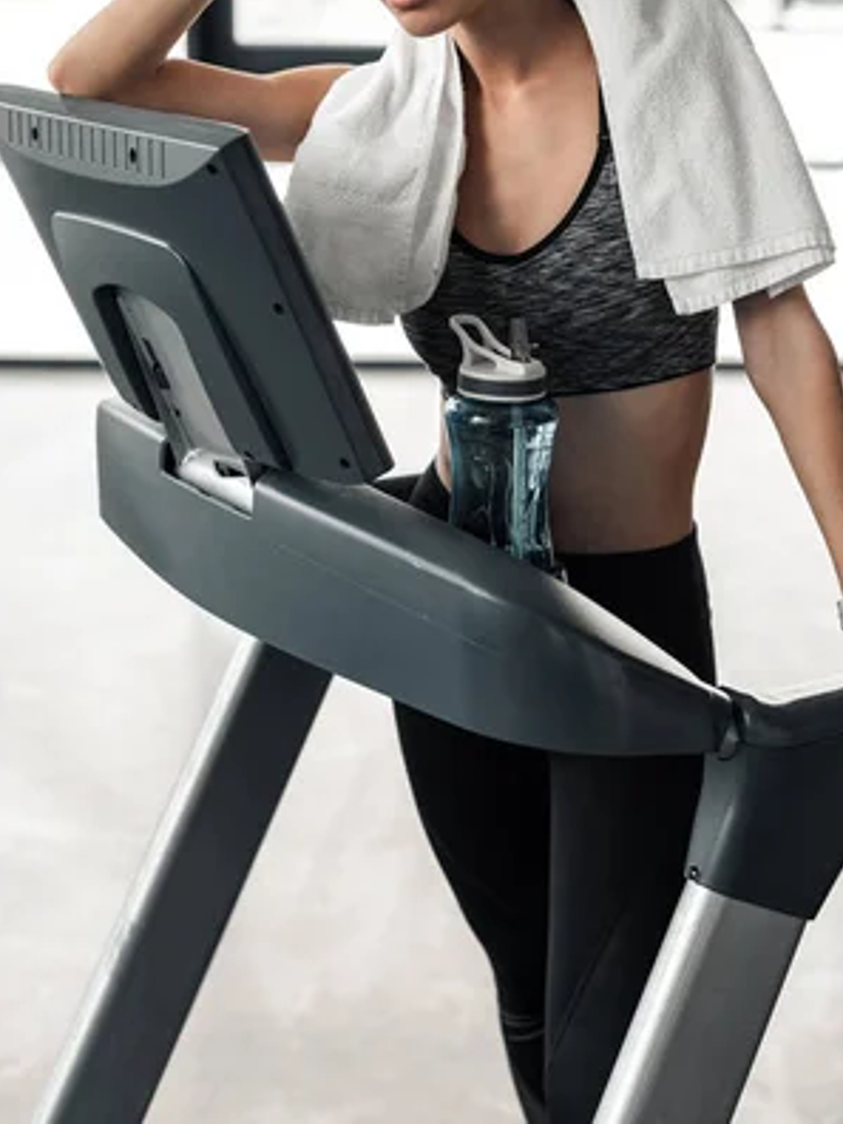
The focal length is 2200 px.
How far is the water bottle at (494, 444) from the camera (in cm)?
143.1
